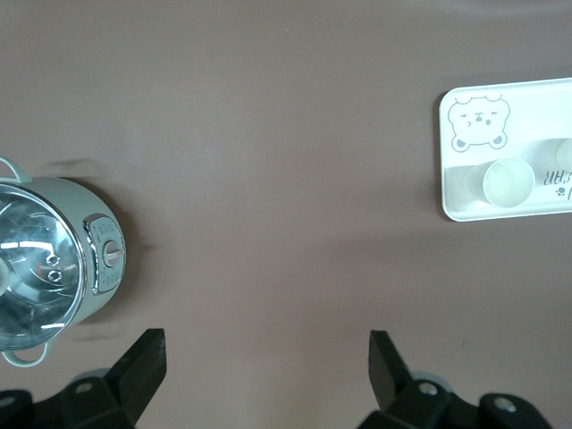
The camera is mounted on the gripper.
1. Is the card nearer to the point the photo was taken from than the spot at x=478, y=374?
I can't spot any card.
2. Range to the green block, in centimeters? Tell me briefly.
I don't see a green block.
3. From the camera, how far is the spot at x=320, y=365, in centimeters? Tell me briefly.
63.5 cm.
